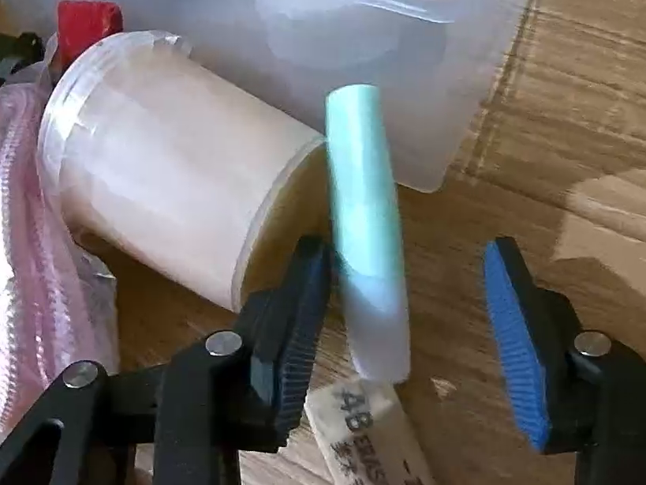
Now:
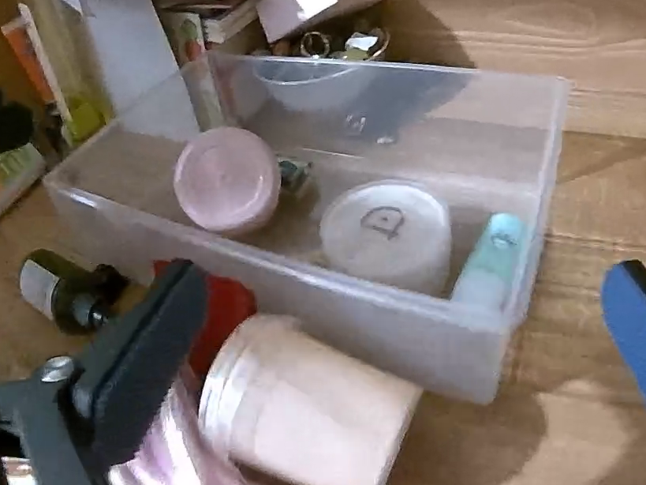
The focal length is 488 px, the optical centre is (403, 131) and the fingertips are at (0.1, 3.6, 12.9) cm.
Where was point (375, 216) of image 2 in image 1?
out of view
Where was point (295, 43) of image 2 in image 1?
out of view
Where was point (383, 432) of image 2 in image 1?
[252, 183]
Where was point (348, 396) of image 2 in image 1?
[214, 130]
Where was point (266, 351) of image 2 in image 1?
[122, 65]
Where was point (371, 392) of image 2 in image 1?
[246, 126]
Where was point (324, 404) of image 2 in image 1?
[180, 137]
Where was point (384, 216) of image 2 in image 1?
out of view
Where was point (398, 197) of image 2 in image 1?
out of view
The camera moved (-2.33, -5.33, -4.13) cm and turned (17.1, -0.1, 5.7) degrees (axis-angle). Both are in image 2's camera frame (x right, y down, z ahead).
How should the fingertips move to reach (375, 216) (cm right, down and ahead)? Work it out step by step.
Same point in image 1: out of view, so can't triangulate
Depth ≈ 24.3 cm
Right of the camera = (x − centre x) × depth / focal length = (375 − 403) × 24.3 / 488 = -1.4 cm
Down from the camera = (y − centre y) × depth / focal length = (216 − 131) × 24.3 / 488 = 4.2 cm
Offset = (right, down, depth) − fingertips = (-1.4, 4.2, 24.3) − (0.1, 3.6, 12.9) = (-1.5, 0.6, 11.4) cm
Would the fingertips close on that exact spot? no
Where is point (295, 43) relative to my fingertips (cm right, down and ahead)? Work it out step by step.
Same point in image 1: out of view, so can't triangulate
Depth ≈ 36.2 cm
Right of the camera ≈ -8.3 cm
Down from the camera ≈ -6.8 cm
Offset = (right, down, depth) − fingertips = (-8.3, -6.8, 36.2) − (0.1, 3.6, 12.9) = (-8.4, -10.4, 23.3) cm
Would the fingertips close on that exact spot? no
